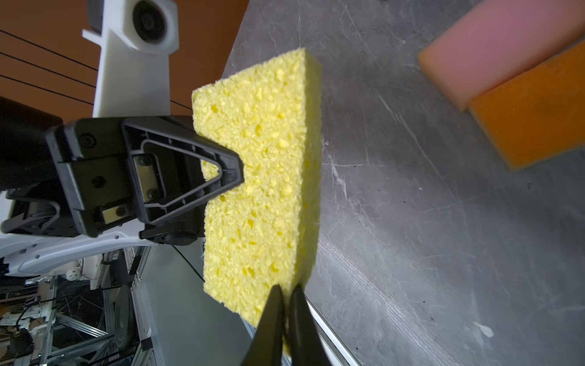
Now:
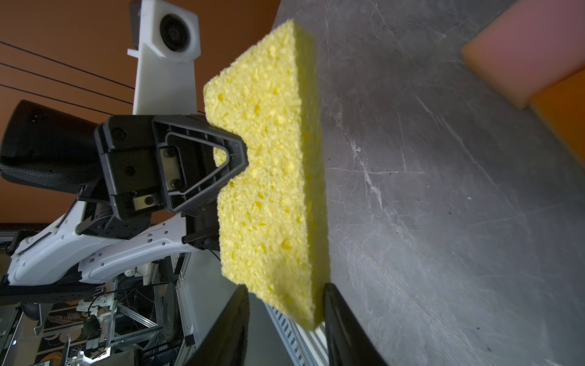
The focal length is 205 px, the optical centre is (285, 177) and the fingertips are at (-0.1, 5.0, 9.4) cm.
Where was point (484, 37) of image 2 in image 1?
[436, 46]
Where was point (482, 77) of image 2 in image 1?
[433, 81]
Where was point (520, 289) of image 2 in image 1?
[457, 265]
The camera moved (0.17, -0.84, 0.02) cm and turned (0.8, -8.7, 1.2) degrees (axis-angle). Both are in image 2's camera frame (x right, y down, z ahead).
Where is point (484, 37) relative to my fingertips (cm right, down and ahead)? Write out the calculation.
Match in image 1: (436, 46)
Lens distortion: small
Without the rotation = (436, 46) rotated by (-0.8, 8.7, -1.2) degrees = (485, 28)
Shift in y = 28 - 37 = -9 px, too small to triangulate
Estimated depth: about 18.7 cm
Right of the camera: about 18.2 cm
Down from the camera: about -11.9 cm
From the fingertips = (right, down, depth) - fingertips = (18.2, -11.9, 18.7) - (-0.1, 5.0, 9.4) = (18.3, -16.9, 9.3) cm
Is that point where the fingertips would close? no
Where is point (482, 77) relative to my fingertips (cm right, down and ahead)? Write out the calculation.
Match in image 1: (433, 81)
Lens distortion: small
Without the rotation = (433, 81) rotated by (-0.8, 8.7, -1.2) degrees = (483, 68)
Shift in y = 68 - 77 = -9 px, too small to triangulate
Estimated depth: about 20.0 cm
Right of the camera: about 19.3 cm
Down from the camera: about -9.1 cm
From the fingertips = (right, down, depth) - fingertips = (19.3, -9.1, 20.0) - (-0.1, 5.0, 9.4) = (19.4, -14.1, 10.6) cm
Is that point where the fingertips would close? no
